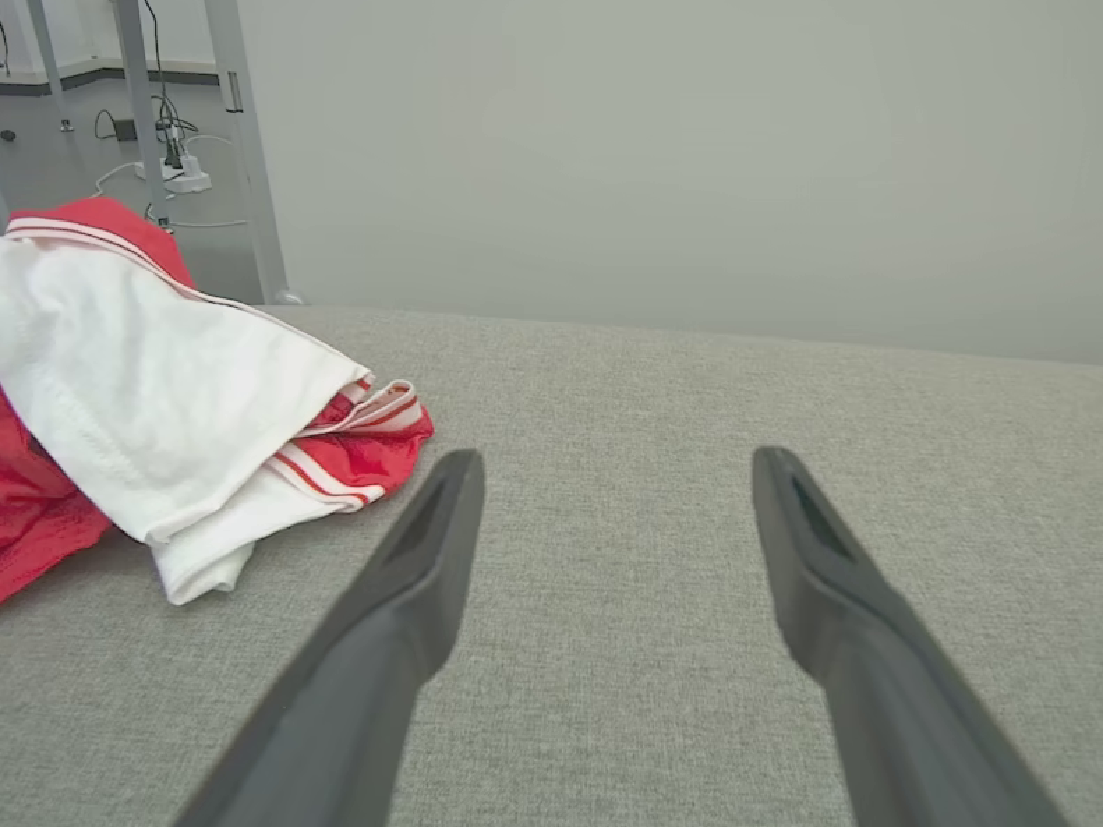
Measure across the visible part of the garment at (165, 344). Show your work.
Real size ≈ 16.3 cm
Endpoints: (56, 212), (311, 519)
Apparent size = √((311 - 56)² + (519 - 212)²) = 399 px
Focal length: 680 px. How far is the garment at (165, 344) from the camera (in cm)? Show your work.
Depth = focal length × real size / apparent size = 680 × 16.3 / 399 = 27.8 cm
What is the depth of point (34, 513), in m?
0.240
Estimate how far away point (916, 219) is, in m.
0.623
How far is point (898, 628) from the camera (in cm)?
7.1
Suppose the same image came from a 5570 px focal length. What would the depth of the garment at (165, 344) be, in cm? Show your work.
Depth = focal length × real size / apparent size = 5570 × 16.3 / 399 = 227.5 cm
